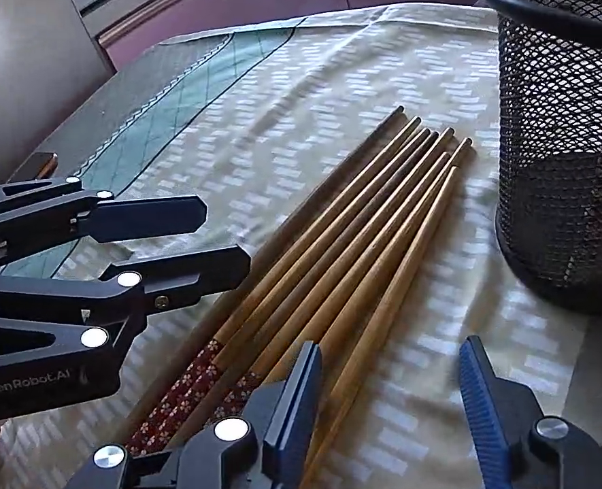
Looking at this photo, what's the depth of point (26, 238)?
~15.0cm.
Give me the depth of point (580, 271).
~10.4cm.
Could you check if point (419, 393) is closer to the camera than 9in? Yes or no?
Yes.
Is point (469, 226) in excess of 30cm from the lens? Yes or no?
No.
